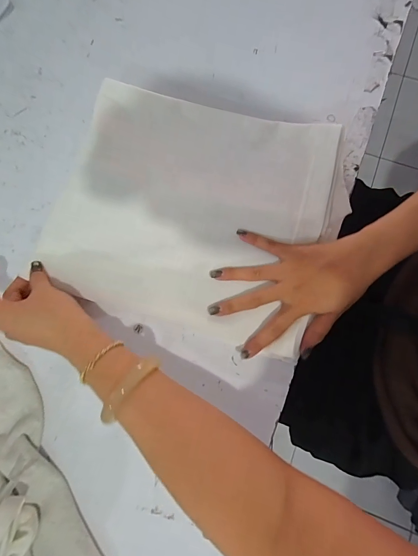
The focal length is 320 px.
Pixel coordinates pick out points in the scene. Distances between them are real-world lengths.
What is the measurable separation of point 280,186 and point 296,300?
13.7 cm

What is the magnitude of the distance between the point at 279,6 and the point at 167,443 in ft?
1.882

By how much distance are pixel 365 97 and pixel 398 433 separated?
1.367ft

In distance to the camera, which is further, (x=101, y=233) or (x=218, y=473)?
(x=101, y=233)

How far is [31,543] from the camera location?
35.2cm

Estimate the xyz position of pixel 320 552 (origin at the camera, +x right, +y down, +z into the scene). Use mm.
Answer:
(69, 166, 209)

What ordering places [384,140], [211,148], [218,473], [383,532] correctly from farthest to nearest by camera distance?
[384,140] → [211,148] → [218,473] → [383,532]

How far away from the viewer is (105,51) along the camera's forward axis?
0.435 meters

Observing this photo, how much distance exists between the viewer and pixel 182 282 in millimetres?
375

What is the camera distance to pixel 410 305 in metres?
0.339

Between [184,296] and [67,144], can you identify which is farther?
[67,144]

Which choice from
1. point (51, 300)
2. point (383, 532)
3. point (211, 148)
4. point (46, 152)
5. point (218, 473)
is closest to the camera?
point (383, 532)

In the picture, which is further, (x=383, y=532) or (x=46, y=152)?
(x=46, y=152)

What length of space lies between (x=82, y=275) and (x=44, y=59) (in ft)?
1.099

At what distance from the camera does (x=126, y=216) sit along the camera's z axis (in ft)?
1.217

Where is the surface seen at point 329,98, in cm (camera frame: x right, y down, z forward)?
(16.7, -24.9, 40.3)

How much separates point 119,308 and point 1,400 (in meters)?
0.164

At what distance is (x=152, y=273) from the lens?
37.4cm

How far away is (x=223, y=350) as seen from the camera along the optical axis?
14.78 inches

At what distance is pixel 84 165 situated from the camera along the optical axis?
0.375 metres

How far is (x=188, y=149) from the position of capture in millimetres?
388

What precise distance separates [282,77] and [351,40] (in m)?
0.117

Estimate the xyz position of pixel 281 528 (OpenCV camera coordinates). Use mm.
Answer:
(50, 166, 229)
